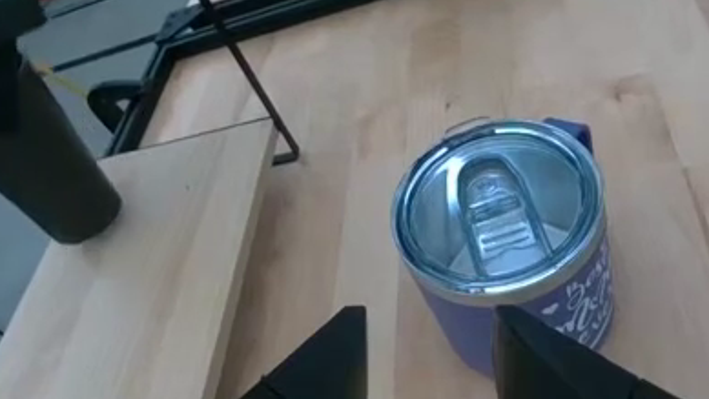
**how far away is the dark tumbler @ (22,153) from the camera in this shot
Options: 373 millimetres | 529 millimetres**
373 millimetres

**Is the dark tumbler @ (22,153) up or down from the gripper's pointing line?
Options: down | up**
down

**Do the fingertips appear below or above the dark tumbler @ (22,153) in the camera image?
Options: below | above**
below

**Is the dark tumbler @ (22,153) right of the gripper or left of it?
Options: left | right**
left

